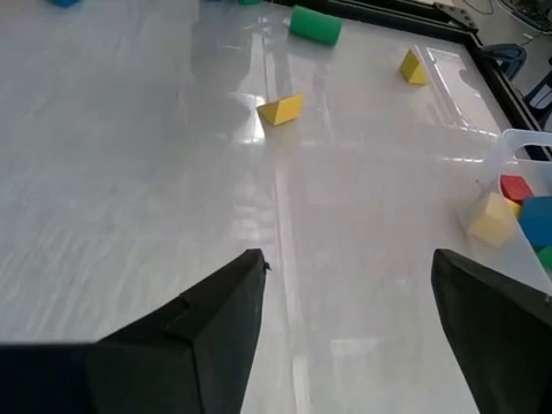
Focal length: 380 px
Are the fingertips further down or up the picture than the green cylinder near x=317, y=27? Down.
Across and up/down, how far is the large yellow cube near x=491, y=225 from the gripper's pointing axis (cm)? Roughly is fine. Right 14 cm / down 7 cm.
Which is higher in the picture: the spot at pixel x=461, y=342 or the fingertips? The fingertips.
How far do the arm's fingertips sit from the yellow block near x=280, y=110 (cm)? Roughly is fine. Approximately 27 cm.
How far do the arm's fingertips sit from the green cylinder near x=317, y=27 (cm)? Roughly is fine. Approximately 41 cm.
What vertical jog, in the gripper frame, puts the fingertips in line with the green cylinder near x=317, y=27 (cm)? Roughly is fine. Up 10 cm.
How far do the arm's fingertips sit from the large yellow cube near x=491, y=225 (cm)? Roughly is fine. Approximately 25 cm.
